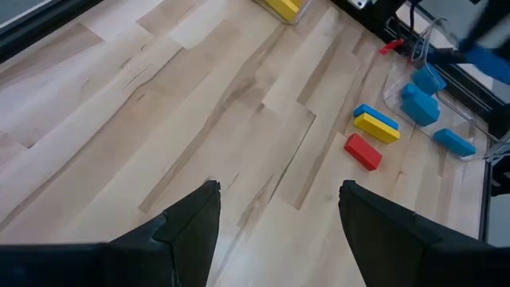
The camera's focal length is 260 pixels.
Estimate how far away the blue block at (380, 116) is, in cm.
45.8
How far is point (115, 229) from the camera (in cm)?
28.1
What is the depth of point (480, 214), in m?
0.474
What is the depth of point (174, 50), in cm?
38.3
